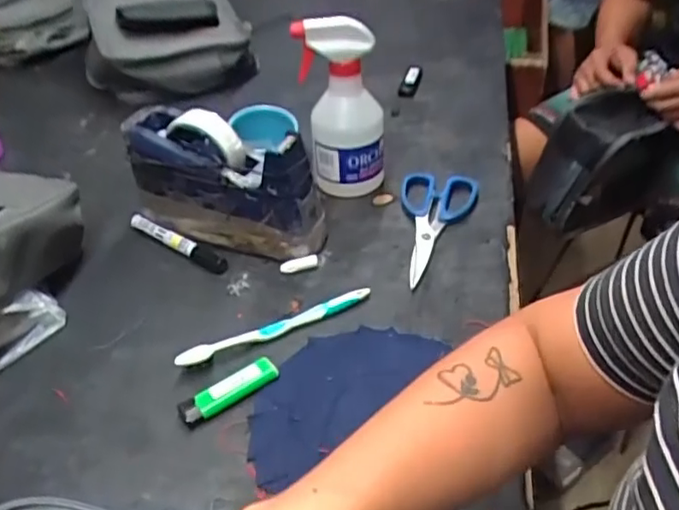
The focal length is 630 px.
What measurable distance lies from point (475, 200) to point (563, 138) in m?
0.306

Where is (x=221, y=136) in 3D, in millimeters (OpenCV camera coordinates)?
(-113, -113, 602)

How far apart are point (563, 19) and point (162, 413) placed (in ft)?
5.604

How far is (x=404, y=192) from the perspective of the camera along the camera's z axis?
69.2 cm

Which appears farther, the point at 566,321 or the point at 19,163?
the point at 19,163

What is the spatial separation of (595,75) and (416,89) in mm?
341

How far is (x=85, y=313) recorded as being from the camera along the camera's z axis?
1.910 ft

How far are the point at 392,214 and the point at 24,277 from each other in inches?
14.34

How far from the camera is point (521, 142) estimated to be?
1.114m

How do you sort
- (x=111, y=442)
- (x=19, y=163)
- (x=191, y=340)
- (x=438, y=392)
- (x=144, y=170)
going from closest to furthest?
(x=438, y=392) → (x=111, y=442) → (x=191, y=340) → (x=144, y=170) → (x=19, y=163)

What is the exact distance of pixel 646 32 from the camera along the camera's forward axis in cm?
112.8

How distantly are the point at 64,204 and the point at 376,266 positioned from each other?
0.304 metres

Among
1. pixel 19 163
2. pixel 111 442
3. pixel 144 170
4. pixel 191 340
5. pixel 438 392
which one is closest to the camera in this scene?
pixel 438 392

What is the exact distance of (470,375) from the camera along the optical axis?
1.081 ft

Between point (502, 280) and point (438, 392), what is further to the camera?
point (502, 280)

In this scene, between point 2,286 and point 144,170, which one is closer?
point 2,286

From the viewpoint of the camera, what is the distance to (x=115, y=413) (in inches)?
19.50

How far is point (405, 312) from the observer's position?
55.9cm

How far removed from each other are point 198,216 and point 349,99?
0.200 m

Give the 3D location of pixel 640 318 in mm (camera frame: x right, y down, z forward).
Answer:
(140, 30, 293)

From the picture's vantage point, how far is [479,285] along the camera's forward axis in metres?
0.584

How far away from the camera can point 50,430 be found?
1.584 feet

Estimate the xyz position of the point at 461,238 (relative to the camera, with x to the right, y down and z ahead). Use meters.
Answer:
(0.125, -0.017, 0.646)
